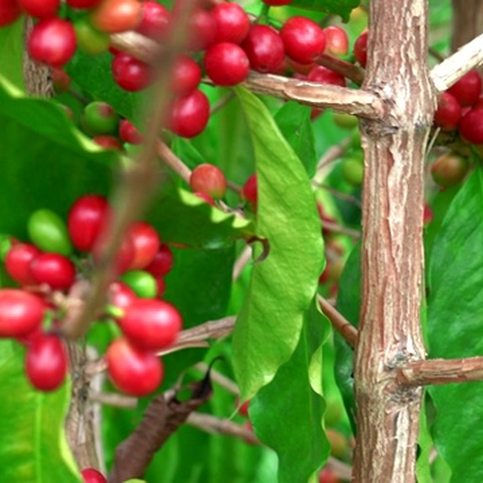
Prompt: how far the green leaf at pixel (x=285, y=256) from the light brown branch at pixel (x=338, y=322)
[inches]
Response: 2.3

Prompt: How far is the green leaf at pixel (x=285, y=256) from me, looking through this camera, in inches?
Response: 18.7

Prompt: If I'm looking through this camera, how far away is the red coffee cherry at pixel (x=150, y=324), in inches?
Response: 15.6

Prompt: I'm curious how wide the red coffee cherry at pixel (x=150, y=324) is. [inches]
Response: 0.5

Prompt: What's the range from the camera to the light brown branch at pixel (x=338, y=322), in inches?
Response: 20.8

